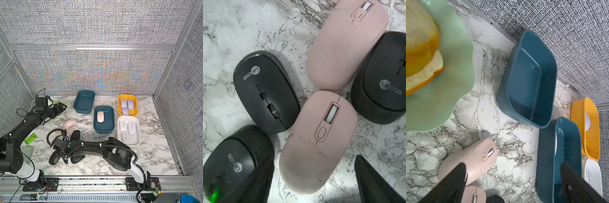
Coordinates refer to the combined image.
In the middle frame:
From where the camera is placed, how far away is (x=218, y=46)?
0.181 meters

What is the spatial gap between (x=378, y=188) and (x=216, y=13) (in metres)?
0.278

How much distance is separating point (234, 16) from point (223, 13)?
0.064ft

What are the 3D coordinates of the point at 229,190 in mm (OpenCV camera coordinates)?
(-75, 85, 126)

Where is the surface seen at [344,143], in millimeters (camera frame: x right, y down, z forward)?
(36, 36, 101)

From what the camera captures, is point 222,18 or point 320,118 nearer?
point 320,118

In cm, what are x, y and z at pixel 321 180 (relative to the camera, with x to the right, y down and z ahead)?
(1.5, 6.5, 10.1)

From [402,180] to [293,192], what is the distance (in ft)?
0.408

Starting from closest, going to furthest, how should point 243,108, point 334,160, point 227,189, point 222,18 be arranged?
1. point 334,160
2. point 227,189
3. point 243,108
4. point 222,18

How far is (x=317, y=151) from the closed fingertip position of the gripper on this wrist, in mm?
9

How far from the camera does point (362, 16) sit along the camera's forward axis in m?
0.108

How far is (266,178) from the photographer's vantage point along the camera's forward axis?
0.087 meters

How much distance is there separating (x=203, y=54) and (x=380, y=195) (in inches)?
10.05

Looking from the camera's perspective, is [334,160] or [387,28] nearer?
[334,160]

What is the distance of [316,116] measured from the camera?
0.107 m

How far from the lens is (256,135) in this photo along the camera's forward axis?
0.138 meters

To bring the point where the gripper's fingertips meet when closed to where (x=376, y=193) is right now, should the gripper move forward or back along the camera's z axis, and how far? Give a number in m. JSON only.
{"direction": "back", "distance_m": 0.033}

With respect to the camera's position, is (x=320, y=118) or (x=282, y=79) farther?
(x=282, y=79)

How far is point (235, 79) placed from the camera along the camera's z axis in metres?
0.137

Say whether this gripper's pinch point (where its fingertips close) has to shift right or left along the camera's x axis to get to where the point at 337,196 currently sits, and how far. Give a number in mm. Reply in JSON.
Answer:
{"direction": "right", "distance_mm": 28}

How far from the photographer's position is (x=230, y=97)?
0.168m

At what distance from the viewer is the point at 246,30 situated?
173 millimetres

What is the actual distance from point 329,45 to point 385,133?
11.1 centimetres

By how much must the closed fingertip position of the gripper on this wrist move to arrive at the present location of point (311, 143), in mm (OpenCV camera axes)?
(-4, -14, 7)

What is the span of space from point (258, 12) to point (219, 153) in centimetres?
17.9

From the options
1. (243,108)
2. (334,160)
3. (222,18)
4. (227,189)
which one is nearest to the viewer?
(334,160)

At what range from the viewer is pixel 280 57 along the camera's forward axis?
0.520 feet
